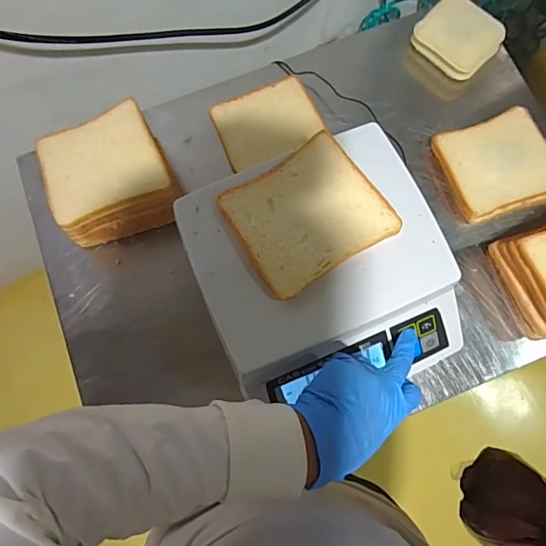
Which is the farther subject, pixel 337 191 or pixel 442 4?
pixel 442 4

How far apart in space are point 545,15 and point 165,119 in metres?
1.220

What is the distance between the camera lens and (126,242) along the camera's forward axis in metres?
0.569

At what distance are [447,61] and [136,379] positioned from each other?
0.586 meters

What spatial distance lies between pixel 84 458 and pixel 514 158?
0.579 metres

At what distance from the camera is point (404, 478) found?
1.313 metres

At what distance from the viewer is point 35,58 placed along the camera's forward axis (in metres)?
0.766

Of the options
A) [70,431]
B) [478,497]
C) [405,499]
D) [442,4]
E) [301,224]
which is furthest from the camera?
[405,499]

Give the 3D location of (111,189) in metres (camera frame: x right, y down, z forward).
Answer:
(-0.188, -0.098, 0.513)

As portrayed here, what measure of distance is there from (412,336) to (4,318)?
5.072ft

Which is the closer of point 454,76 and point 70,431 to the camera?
point 70,431

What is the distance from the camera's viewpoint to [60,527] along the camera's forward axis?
0.837 feet

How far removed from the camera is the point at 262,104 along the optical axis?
59.5 cm

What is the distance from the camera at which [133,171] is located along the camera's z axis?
1.681 ft

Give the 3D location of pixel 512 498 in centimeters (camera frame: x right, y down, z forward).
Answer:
(24.6, 23.2, 45.3)

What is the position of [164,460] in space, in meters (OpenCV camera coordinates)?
(-0.072, 0.125, 0.292)

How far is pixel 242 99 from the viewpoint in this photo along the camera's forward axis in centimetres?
60.0

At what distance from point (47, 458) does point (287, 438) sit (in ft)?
0.520

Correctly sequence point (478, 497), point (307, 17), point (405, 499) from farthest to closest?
1. point (405, 499)
2. point (307, 17)
3. point (478, 497)

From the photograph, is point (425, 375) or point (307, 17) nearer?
point (425, 375)

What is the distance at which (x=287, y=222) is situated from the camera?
420 mm

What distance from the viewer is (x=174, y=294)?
55.7cm

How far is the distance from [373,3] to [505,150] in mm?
704
